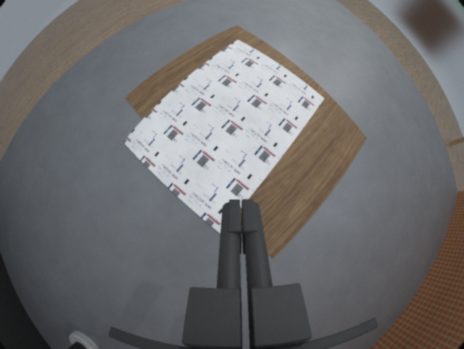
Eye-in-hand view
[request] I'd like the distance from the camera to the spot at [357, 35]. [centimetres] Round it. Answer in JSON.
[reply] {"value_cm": 34}
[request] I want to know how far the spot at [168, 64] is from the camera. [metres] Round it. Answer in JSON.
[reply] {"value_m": 0.28}
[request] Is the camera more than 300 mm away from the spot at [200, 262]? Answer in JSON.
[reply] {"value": false}
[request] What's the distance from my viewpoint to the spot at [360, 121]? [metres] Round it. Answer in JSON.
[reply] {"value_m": 0.28}
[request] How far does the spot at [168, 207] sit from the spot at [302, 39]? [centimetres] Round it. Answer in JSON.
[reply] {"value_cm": 45}
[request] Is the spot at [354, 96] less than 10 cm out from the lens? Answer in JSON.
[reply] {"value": false}
